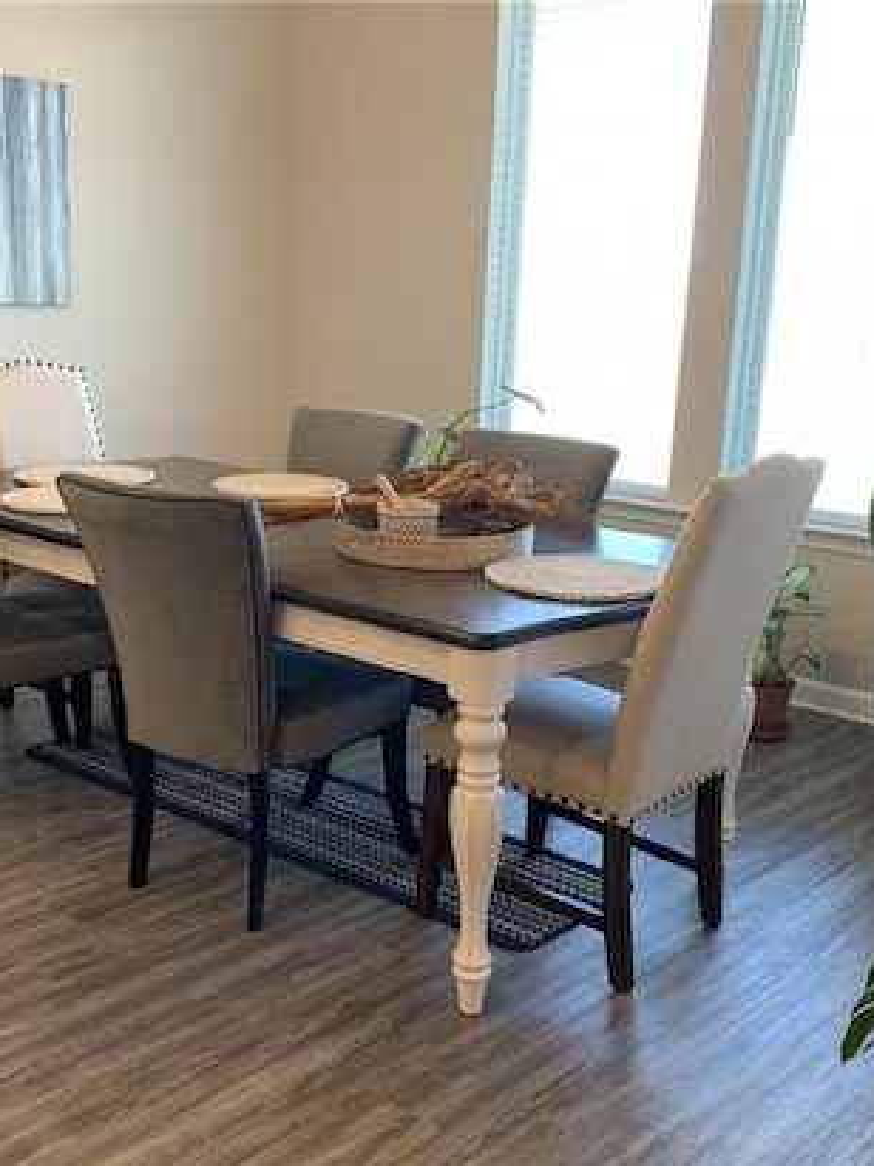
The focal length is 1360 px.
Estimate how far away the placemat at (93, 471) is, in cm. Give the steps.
Endpoints: (13, 474), (155, 473)
Real size ≈ 37.8 cm
Apparent size = √((155 - 13)² + (474 - 473)²) = 142 px
Distance = focal length · real size / apparent size = 1360 · 37.8 / 142 = 362.0 cm
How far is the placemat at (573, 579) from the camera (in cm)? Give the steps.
Endpoints: (483, 572), (662, 581)
Real size ≈ 34.4 cm
Apparent size = √((662 - 483)² + (581 - 572)²) = 179 px
Distance = focal length · real size / apparent size = 1360 · 34.4 / 179 = 261.4 cm
